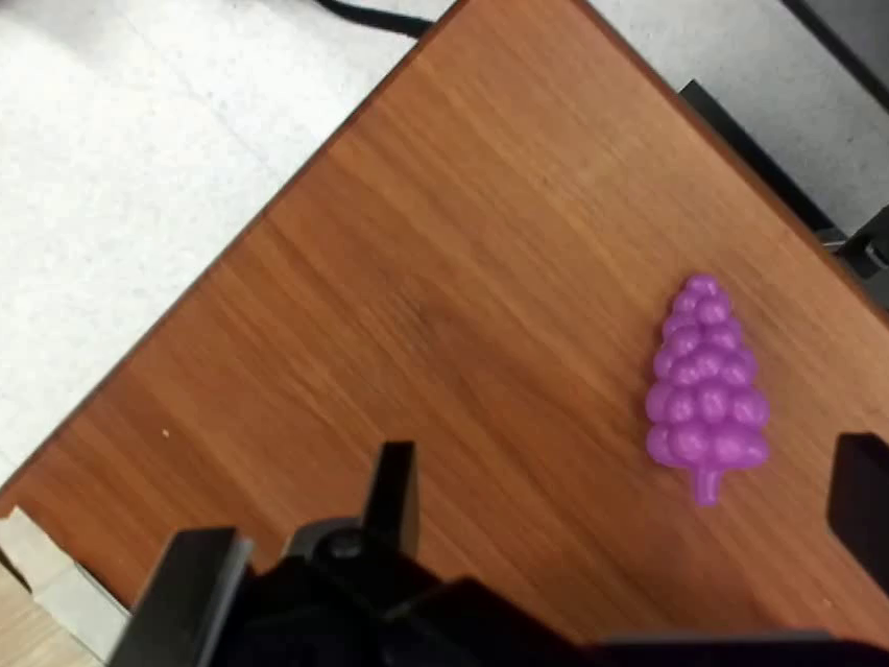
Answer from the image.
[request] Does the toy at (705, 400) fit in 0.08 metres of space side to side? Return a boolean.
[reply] True
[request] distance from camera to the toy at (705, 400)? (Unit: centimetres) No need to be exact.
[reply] 27 centimetres
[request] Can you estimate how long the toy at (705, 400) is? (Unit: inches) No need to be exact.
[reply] 3 inches
